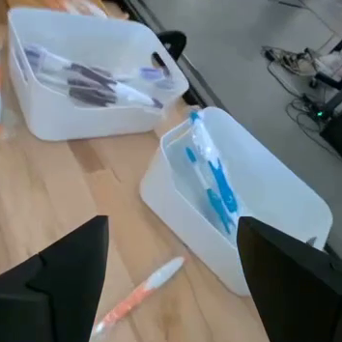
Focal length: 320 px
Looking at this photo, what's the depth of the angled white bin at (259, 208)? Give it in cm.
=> 41.2 centimeters.
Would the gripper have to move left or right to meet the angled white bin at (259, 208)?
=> Right.
